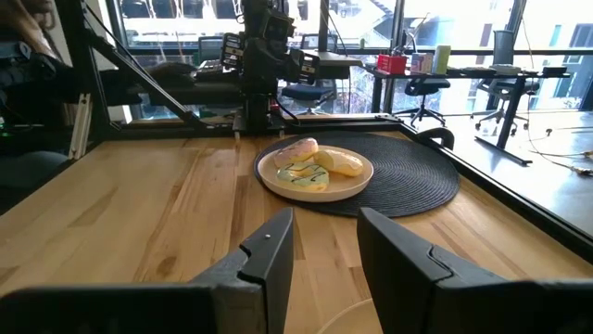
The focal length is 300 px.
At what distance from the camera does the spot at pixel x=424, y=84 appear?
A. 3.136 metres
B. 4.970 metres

A.

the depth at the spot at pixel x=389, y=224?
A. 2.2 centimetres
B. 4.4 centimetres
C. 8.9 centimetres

C.

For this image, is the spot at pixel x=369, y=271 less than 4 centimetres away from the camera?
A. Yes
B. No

B.

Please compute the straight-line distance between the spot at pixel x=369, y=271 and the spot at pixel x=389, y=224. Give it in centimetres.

1.6 centimetres

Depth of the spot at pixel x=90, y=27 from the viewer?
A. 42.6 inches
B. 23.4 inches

B.

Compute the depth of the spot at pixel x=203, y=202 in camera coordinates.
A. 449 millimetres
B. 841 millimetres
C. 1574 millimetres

A.

